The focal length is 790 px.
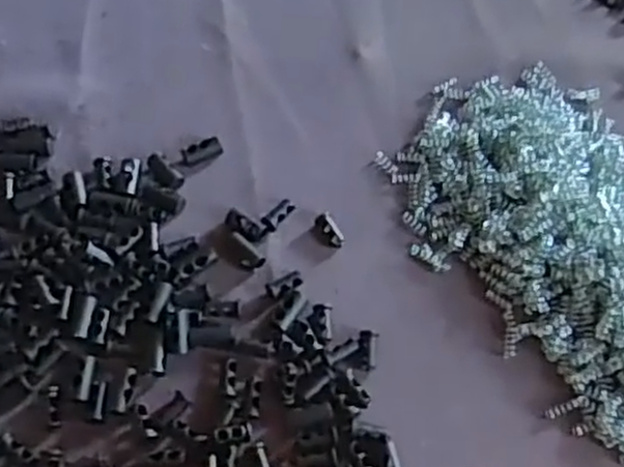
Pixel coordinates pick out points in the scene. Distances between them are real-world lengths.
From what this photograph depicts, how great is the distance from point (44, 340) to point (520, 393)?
7.74 inches

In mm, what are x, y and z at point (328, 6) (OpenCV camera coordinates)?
(9, -118, 412)

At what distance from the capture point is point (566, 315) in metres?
0.327

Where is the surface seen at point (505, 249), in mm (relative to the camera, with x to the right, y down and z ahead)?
(84, 7, 336)

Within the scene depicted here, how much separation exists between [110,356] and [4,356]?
42 millimetres

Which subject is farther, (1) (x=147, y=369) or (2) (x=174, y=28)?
(2) (x=174, y=28)

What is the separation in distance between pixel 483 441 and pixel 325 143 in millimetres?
153

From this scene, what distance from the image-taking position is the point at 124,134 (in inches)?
14.66

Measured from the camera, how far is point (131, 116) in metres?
0.377

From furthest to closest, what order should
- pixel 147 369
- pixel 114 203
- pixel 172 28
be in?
pixel 172 28 > pixel 114 203 > pixel 147 369

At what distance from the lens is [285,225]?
353 mm

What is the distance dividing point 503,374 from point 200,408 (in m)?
0.126

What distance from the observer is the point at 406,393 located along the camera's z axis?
0.319 m

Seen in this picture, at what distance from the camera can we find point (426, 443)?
0.310 metres

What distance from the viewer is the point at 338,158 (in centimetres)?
37.0

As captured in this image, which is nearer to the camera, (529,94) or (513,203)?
(513,203)

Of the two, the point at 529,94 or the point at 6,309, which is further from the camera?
the point at 529,94

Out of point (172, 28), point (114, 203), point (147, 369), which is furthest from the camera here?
point (172, 28)

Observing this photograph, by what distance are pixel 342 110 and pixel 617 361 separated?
171mm

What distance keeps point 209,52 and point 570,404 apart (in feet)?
0.779

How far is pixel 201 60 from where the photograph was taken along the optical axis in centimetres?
39.2

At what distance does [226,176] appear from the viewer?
0.363m

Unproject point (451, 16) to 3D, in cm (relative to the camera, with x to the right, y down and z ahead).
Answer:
(7.4, -11.5, 41.1)
